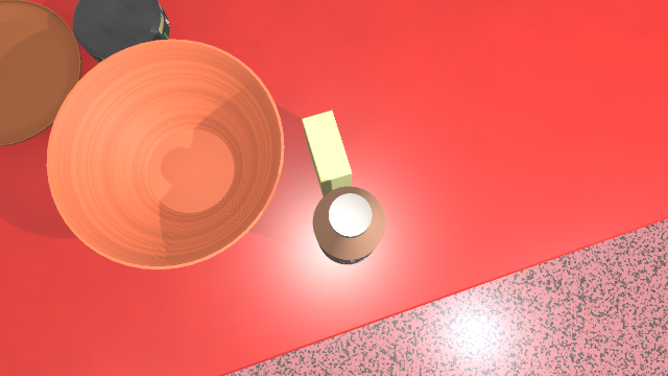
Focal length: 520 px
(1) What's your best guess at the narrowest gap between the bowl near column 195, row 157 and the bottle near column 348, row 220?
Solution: 3.6 cm
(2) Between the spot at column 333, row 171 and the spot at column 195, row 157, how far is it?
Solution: 15.2 cm
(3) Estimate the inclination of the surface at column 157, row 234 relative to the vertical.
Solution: 36 degrees
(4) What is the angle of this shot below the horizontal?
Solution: 79 degrees
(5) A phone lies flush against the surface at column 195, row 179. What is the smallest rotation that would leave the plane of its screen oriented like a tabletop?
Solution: 0 degrees
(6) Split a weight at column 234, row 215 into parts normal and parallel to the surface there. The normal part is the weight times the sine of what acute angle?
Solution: 36 degrees
